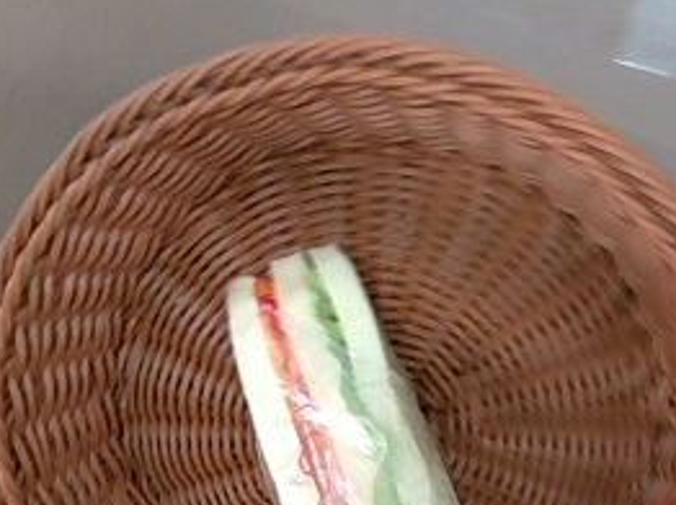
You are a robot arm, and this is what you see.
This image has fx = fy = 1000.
Work out which of point (x=594, y=258) and point (x=14, y=161) is closer to the camera. Tell me briefly. -> Between point (x=594, y=258) and point (x=14, y=161), the one more in the foreground is point (x=594, y=258).
Along the viewing direction, how far away is point (x=3, y=73)? (Unit: cm) Tell me briefly. -> The distance from the camera to point (x=3, y=73) is 43.0 cm.
Camera-to-point (x=525, y=377) range? (Unit: cm) Tell me briefly. -> Point (x=525, y=377) appears at a camera distance of 38.6 cm.
Measure point (x=525, y=377) to point (x=55, y=70), straight line. (Unit: cm) Tell me briefly. -> Point (x=525, y=377) and point (x=55, y=70) sit about 22.3 cm from each other.
In this picture, how far from the camera is point (x=664, y=19)? (Unit: cm) Tell me briefly. -> The z-distance from the camera to point (x=664, y=19) is 36.4 cm.
